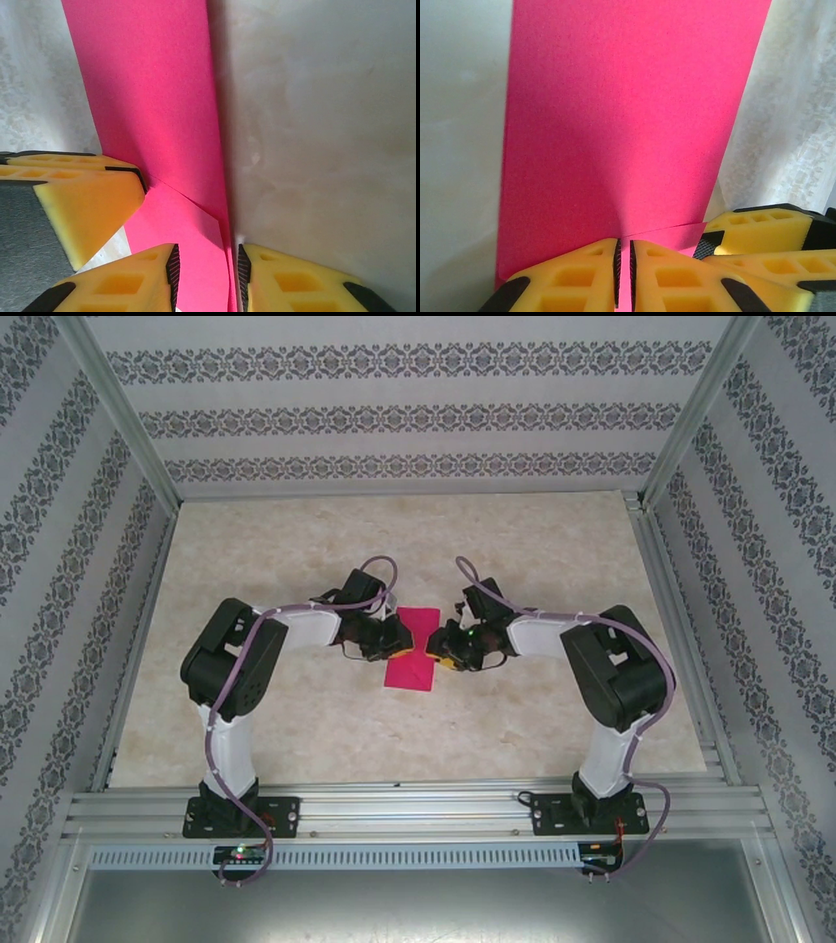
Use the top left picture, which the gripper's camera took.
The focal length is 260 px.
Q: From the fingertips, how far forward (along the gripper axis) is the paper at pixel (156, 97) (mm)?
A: 26 mm
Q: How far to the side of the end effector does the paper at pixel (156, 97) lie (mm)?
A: 20 mm left
